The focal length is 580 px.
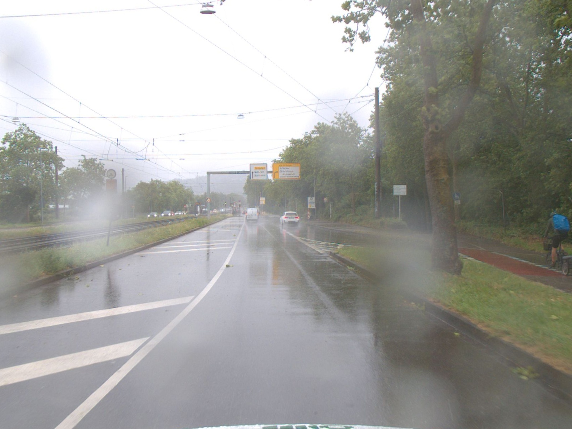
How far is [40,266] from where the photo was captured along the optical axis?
12352 mm

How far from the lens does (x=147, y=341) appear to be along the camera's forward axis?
6.86 meters

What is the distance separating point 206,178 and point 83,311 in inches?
2576

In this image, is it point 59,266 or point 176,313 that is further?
point 59,266

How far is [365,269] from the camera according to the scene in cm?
1454

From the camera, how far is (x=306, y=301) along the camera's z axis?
73.5 meters

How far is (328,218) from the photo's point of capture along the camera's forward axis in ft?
251

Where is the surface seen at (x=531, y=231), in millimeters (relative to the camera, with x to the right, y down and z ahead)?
(13312, 897, 31518)

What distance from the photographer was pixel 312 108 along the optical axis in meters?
73.2

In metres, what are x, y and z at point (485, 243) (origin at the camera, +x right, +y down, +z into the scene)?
(10.48, 1.43, 30.46)

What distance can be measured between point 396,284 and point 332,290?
6299 centimetres

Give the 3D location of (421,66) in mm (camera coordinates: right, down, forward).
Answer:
(2841, -2948, 12110)

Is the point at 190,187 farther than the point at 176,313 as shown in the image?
Yes

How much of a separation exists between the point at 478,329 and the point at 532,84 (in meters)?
26.7

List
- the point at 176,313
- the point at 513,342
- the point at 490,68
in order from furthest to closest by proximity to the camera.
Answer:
the point at 490,68 > the point at 176,313 > the point at 513,342

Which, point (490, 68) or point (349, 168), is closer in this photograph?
point (490, 68)

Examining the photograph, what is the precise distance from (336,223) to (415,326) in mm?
66283

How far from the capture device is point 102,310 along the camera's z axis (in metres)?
8.70

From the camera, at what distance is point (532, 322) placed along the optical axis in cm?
701

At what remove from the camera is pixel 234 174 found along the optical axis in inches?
2902

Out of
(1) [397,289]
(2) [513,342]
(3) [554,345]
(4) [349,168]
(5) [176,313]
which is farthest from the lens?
(4) [349,168]

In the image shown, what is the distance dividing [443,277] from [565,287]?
393cm

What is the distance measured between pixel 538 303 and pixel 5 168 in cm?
8166
